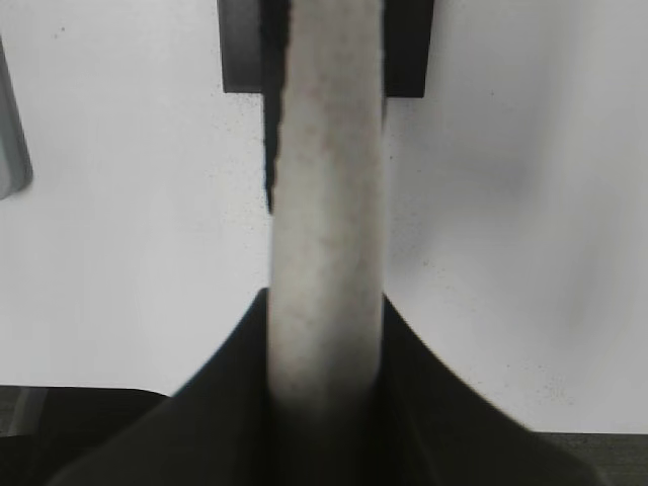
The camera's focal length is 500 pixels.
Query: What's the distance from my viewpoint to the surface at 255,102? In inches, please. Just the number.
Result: 8.0
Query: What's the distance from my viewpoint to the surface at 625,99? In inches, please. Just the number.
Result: 7.9
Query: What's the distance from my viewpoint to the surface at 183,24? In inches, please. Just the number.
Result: 7.5
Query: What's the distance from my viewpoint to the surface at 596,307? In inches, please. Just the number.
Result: 9.8
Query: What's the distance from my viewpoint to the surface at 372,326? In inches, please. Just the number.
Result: 3.0
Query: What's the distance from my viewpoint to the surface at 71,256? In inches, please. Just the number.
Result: 9.3
